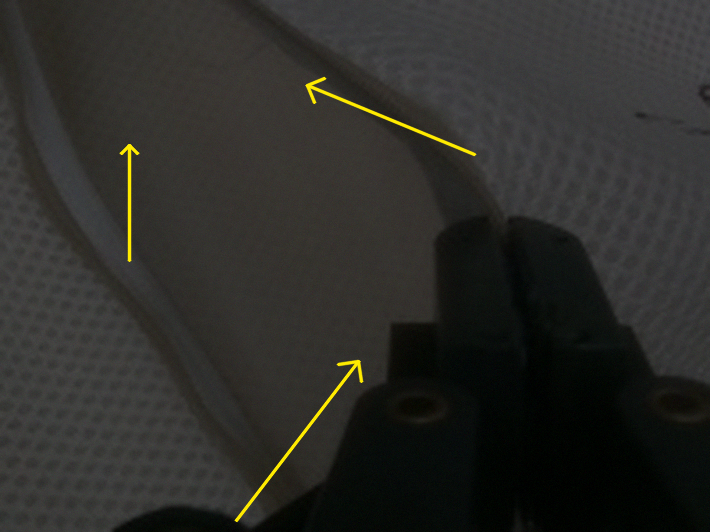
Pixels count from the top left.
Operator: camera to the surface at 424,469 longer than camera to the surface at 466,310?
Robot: no
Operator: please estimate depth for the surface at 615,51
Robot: The surface at 615,51 has a depth from the camera of 23.7cm.
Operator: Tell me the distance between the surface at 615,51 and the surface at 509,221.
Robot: Straight-line distance, the surface at 615,51 to the surface at 509,221: 15.0cm.
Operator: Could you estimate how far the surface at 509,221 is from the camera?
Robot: In camera coordinates, the surface at 509,221 has a depth of 11.4cm.
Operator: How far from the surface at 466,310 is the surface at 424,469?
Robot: Measured point to point, the surface at 424,469 and the surface at 466,310 are 2.6cm apart.
